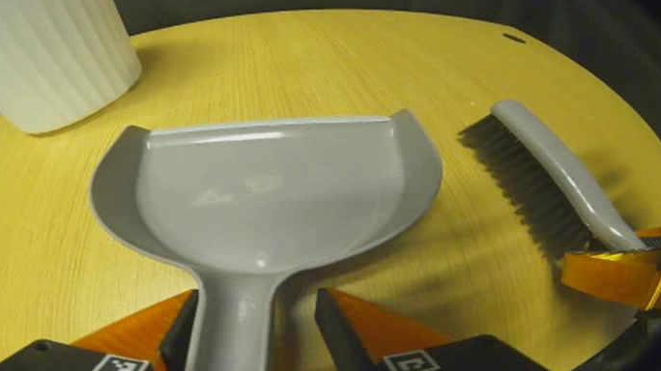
<question>the point at x=265, y=247 further from lens than the point at x=187, y=359
(yes/no)</question>
<answer>yes</answer>
<question>The grey dustpan at pixel x=263, y=194 is less than 8cm from camera, true? (yes/no)</question>
<answer>no</answer>
<question>The point at x=274, y=238 — depth?</question>
<answer>about 15.4cm</answer>
<question>i need the depth for the yellow wooden desktop at pixel x=22, y=243</question>
<answer>about 12.8cm</answer>
<question>Now determine: the point at x=423, y=328 or the point at x=116, y=274, which is farther from the camera?</question>
<answer>the point at x=116, y=274</answer>
<question>Work out how far the yellow wooden desktop at pixel x=22, y=243 is from the grey dustpan at pixel x=263, y=194.</question>
<answer>about 17.8cm</answer>
